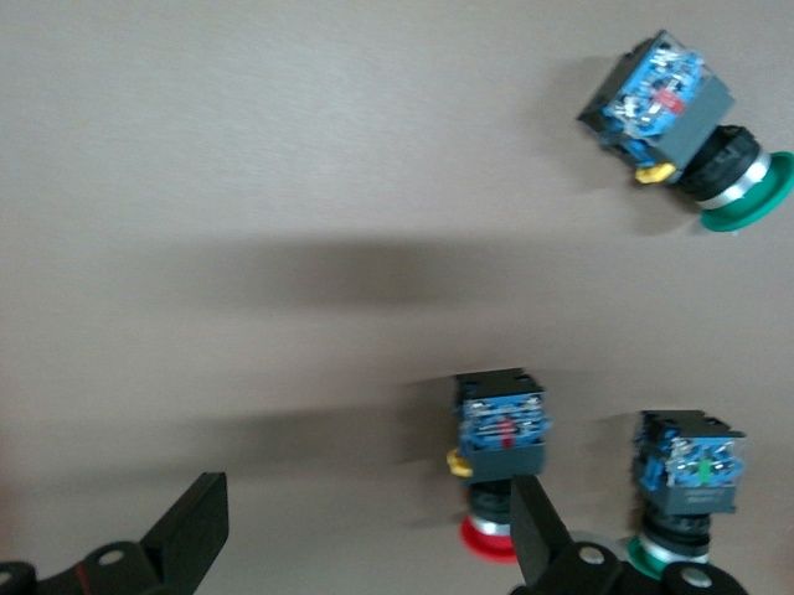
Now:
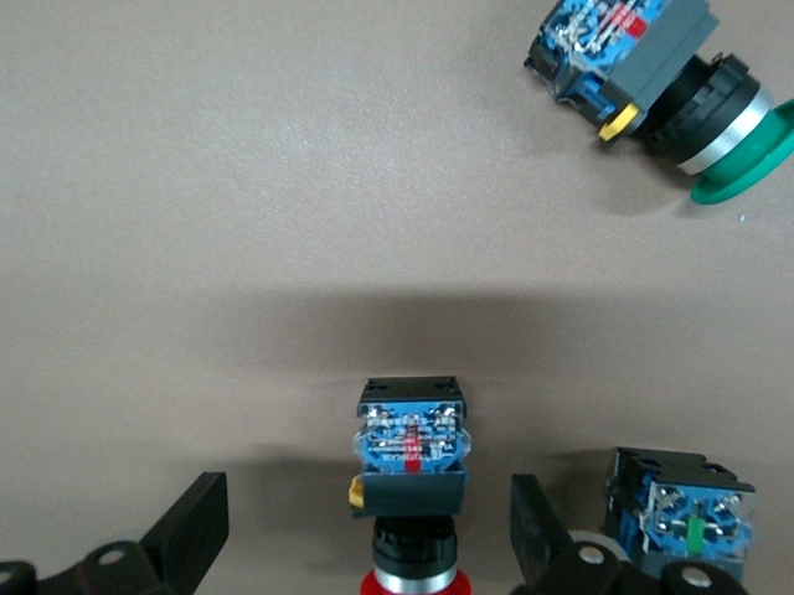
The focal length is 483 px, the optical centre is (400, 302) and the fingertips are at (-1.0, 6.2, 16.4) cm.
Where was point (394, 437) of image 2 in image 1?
[492, 423]
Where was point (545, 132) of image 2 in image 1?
[591, 172]
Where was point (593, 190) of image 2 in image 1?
[626, 217]
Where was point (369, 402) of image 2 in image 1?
[472, 398]
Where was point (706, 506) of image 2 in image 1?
[711, 450]
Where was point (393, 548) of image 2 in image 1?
[493, 504]
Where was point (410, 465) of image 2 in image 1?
[505, 442]
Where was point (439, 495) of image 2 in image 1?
[528, 462]
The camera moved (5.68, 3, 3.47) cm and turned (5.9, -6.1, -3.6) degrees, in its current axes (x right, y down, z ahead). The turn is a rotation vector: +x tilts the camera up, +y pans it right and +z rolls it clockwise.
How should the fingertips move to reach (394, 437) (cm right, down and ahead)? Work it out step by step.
Same point in image 1: (492, 423)
Lens distortion: small
With the camera's turn undone = (492, 423) rotated by (-5.9, 6.1, 3.6) degrees = (541, 489)
Parallax in x = 541 − 394 = 147 px
Pixels from centre = 541 − 400 = 141 px
Depth = (focal length × move right − pixels from centre × move ahead) ÷ parallax = (483 × 5.68 − 141 × 3.47) ÷ 147 = (2743.44 − 489.27) ÷ 147 = 2254.17 ÷ 147 = 15.3 cm
Right of the camera = (x − centre x) × depth ÷ focal length = (394 − 400) × 15.3 ÷ 483 = -0.2 cm
Down from the camera = (y − centre y) × depth ÷ focal length = (437 − 302) × 15.3 ÷ 483 = 4.3 cm
Offset = (right, down, depth) − fingertips = (-0.2, 4.3, 15.3) − (-1.0, 6.2, 16.4) = (0.8, -1.9, -1.1) cm
Between the fingers? no
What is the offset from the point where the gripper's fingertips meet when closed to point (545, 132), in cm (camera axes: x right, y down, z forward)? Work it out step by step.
Same point in image 1: (591, 172)
Lens distortion: small
With the camera's turn undone = (591, 172) rotated by (-5.9, 6.1, 3.6) degrees = (655, 233)
Parallax in x = 655 − 545 = 110 px
Pixels from centre = 655 − 400 = 255 px
Depth = (focal length × move right − pixels from centre × move ahead) ÷ parallax = (483 × 5.68 − 255 × 3.47) ÷ 110 = (2743.44 − 884.85) ÷ 110 = 1858.59 ÷ 110 = 16.9 cm
Right of the camera = (x − centre x) × depth ÷ focal length = (545 − 400) × 16.9 ÷ 483 = 5.1 cm
Down from the camera = (y − centre y) × depth ÷ focal length = (132 − 302) × 16.9 ÷ 483 = -5.9 cm
Offset = (right, down, depth) − fingertips = (5.1, -5.9, 16.9) − (-1.0, 6.2, 16.4) = (6.1, -12.1, 0.5) cm
Between the fingers? no
